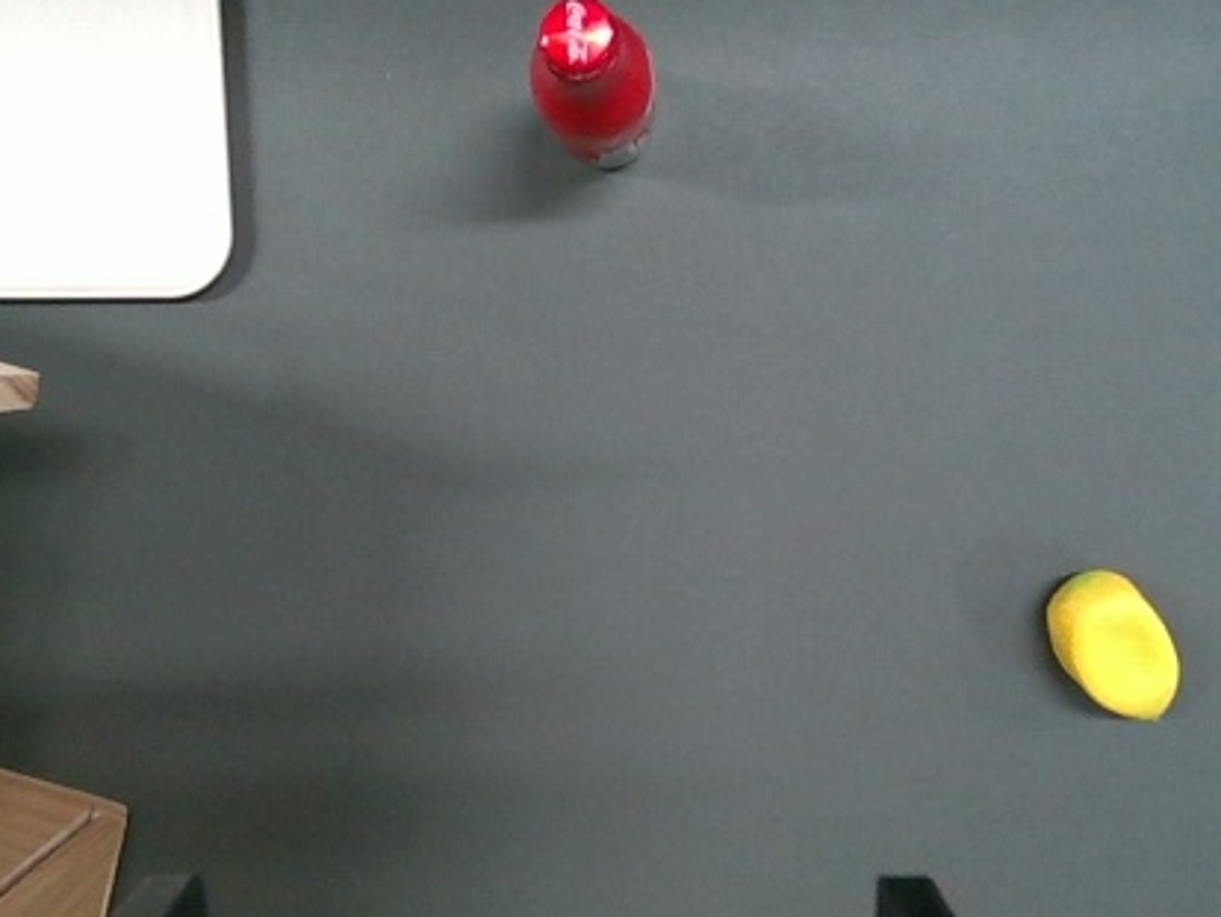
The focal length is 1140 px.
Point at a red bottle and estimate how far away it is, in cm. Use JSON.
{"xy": [591, 66], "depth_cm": 41.6}
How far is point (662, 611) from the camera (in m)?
0.629
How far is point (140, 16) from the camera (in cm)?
58.5
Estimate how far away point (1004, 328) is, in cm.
59.6
